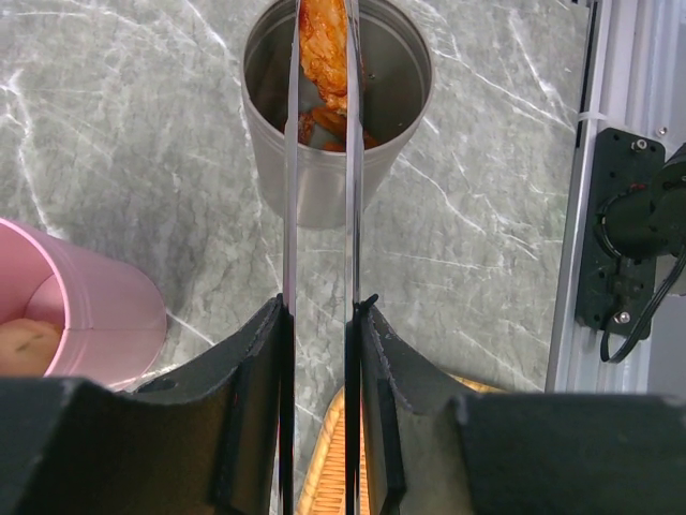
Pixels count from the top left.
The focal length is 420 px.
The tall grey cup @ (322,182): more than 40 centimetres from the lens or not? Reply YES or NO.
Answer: NO
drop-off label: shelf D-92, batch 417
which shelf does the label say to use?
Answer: shelf D-92
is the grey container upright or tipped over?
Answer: it's standing upright with its top open.
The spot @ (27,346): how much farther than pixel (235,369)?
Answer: approx. 17.9 centimetres
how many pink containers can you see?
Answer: just one
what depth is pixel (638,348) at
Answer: approx. 38.6 centimetres
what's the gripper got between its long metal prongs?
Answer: a reddish-orange piece of food
